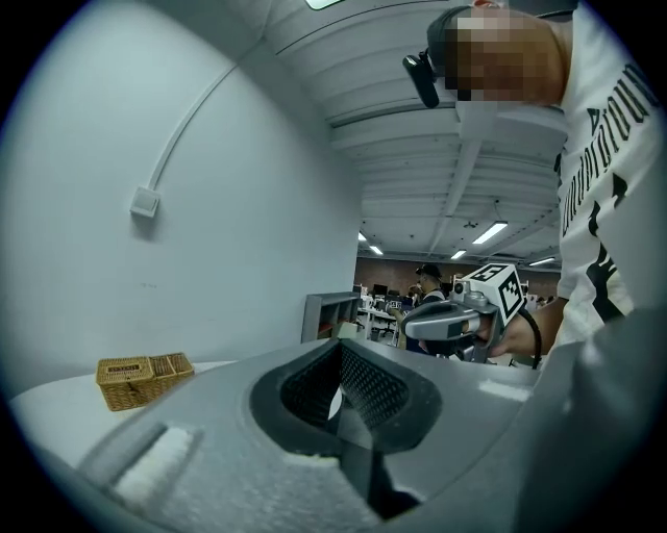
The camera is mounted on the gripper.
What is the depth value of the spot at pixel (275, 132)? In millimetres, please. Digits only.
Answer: 754
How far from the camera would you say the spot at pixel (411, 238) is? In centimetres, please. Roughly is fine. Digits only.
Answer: 444
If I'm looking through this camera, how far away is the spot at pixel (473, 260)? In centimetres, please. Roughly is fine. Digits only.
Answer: 443
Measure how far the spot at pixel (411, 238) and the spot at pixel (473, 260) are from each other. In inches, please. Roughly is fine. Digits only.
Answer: 102
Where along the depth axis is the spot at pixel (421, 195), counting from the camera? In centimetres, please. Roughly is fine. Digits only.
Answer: 221
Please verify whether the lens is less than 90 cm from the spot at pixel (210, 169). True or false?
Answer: True
